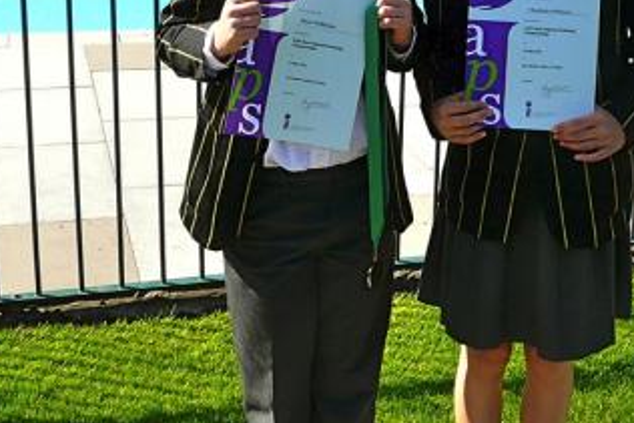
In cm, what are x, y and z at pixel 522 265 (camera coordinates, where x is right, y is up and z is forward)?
(43, -12, 250)

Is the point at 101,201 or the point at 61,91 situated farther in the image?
the point at 61,91

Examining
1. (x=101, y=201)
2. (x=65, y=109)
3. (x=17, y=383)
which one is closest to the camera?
(x=17, y=383)

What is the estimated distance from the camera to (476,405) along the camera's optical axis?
271cm

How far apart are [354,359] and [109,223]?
2.61m

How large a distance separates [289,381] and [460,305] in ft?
1.30

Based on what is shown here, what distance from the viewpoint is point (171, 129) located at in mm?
6163

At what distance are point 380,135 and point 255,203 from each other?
0.92ft

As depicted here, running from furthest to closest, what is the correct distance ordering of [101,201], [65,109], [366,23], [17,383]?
[65,109]
[101,201]
[17,383]
[366,23]

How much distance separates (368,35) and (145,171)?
134 inches

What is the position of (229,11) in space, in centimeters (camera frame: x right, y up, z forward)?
(-16, 36, 216)

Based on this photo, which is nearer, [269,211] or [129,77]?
[269,211]

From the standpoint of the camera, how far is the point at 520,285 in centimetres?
252

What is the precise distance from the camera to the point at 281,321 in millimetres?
2439

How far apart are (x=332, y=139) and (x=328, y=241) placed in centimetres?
22

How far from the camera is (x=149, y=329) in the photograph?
13.3 feet

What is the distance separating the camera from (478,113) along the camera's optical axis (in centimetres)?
235

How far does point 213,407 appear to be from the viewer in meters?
3.52

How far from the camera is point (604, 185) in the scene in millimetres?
2425

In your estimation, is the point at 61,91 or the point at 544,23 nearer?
the point at 544,23

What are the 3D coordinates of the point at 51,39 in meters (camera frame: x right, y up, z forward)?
(-1.84, 1.21, 8.46)

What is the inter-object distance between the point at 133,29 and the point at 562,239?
26.3ft

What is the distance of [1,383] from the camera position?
368 cm
